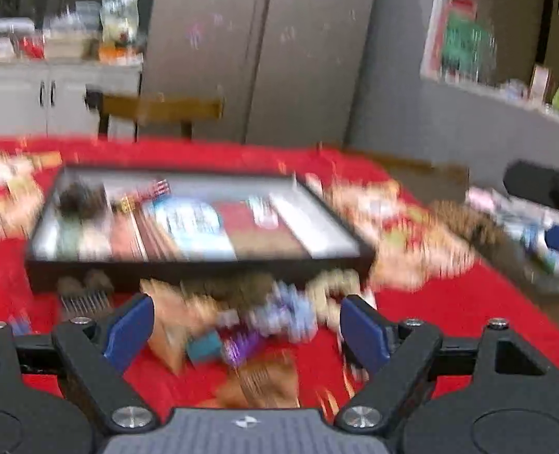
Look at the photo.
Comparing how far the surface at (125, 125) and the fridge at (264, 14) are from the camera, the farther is the surface at (125, 125).
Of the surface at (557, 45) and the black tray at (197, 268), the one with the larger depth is the surface at (557, 45).
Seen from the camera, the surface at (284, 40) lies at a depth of 4.8 feet.
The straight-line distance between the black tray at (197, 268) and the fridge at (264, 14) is 4.6 feet.
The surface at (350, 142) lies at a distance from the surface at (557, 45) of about 4.8 feet.
